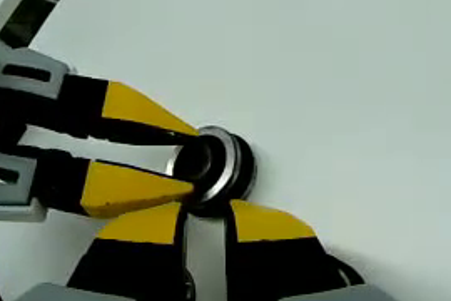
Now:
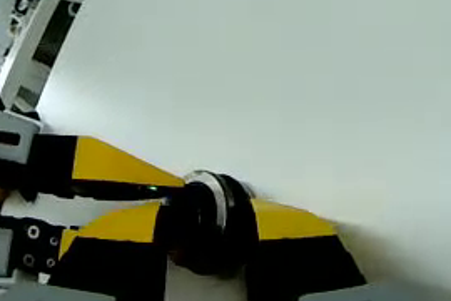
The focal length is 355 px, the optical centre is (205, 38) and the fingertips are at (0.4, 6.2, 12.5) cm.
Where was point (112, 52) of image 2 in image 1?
[109, 21]
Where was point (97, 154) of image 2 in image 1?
[126, 98]
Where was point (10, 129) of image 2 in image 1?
[40, 66]
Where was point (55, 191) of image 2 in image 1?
[72, 131]
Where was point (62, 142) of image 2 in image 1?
[93, 84]
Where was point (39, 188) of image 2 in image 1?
[56, 126]
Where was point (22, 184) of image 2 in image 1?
[46, 119]
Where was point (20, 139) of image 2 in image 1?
[51, 76]
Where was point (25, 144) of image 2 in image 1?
[56, 81]
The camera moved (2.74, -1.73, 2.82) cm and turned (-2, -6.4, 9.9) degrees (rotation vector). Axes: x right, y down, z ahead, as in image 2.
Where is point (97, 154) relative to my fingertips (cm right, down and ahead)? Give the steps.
In image 1: (126, 98)
Lens distortion: too large to triangulate
Depth: about 13.2 cm
Right of the camera: about -4.3 cm
Down from the camera: about 4.6 cm
Offset = (right, down, depth) - fingertips = (-4.3, 4.6, 13.2) - (0.4, 6.2, 12.5) = (-4.7, -1.6, 0.7) cm
Between the fingers? maybe
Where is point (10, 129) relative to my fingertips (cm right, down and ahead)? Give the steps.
In image 1: (40, 66)
Lens distortion: too large to triangulate
Depth: about 13.9 cm
Right of the camera: about -8.8 cm
Down from the camera: about 4.1 cm
Offset = (right, down, depth) - fingertips = (-8.8, 4.1, 13.9) - (0.4, 6.2, 12.5) = (-9.2, -2.1, 1.4) cm
Between the fingers? no
